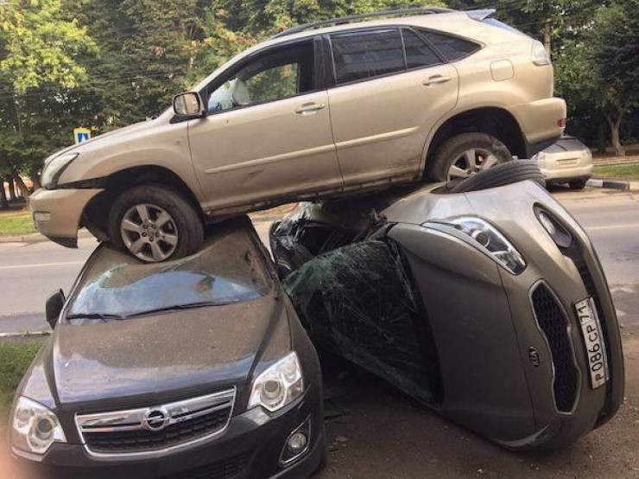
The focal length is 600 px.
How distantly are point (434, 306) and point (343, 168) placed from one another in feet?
5.35

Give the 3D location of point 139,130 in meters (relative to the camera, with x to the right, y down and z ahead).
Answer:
(-1.40, -0.84, 4.66)

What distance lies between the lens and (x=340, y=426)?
12.5ft

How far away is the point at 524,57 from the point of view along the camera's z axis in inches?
189

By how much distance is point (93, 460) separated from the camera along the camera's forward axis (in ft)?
8.59

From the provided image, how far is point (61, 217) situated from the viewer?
467cm

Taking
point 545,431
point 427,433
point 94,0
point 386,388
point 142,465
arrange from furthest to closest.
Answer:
1. point 94,0
2. point 386,388
3. point 427,433
4. point 545,431
5. point 142,465

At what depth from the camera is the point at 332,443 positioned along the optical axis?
3.61 m

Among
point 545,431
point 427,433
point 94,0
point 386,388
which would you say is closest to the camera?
point 545,431

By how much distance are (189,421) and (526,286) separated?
5.77ft

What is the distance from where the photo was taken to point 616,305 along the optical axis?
19.5 feet

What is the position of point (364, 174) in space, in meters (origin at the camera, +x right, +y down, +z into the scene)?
(0.36, -0.51, 4.70)

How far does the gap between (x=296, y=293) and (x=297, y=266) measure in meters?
0.99

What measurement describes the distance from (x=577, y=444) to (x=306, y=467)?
1585mm

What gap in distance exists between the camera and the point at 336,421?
3.88 metres

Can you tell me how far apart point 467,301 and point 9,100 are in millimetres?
27780

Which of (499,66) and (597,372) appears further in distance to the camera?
(499,66)

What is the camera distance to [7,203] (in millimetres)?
31703

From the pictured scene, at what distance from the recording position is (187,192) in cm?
478

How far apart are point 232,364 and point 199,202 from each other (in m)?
2.06

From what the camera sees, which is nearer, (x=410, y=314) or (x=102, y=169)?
(x=410, y=314)

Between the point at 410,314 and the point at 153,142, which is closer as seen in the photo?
the point at 410,314

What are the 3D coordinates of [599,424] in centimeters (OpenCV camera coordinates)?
(150, 99, 322)
